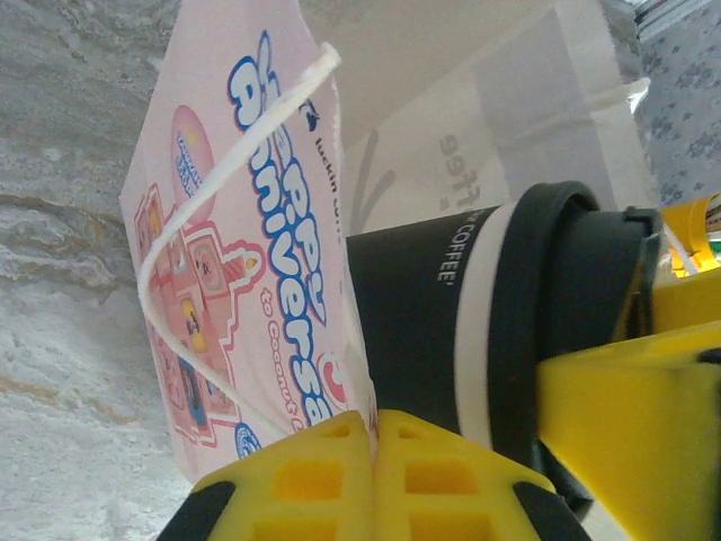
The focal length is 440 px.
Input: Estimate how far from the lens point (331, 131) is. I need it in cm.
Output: 8.1
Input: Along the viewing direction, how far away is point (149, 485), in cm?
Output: 32.2
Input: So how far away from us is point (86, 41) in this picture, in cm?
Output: 34.6
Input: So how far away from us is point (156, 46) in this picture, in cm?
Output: 36.7
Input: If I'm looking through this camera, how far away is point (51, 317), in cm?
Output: 31.1
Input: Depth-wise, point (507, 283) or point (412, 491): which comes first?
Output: point (412, 491)
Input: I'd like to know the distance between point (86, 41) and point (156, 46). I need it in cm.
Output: 5.0
